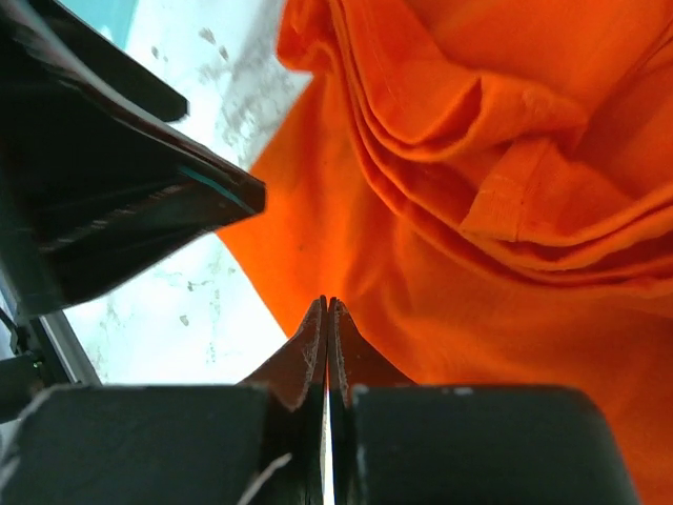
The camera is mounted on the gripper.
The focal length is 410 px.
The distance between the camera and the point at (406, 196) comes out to 4.9 in.
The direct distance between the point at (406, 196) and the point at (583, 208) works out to 1.8 in.
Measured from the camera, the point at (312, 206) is 7.1 in away.
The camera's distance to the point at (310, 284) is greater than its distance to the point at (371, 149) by 2.2 in.
